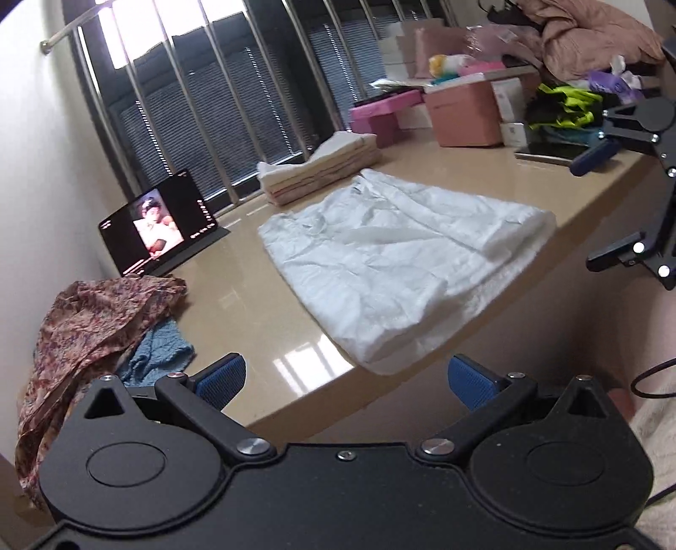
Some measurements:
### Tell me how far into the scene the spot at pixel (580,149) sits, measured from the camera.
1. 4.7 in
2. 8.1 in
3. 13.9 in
3

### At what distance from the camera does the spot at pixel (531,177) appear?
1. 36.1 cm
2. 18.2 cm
1

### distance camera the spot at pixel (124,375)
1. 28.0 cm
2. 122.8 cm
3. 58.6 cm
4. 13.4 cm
1

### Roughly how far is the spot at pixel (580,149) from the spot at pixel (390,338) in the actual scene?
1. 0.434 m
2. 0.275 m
1

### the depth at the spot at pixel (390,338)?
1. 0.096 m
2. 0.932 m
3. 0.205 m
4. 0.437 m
3

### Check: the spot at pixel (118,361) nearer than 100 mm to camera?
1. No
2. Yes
1

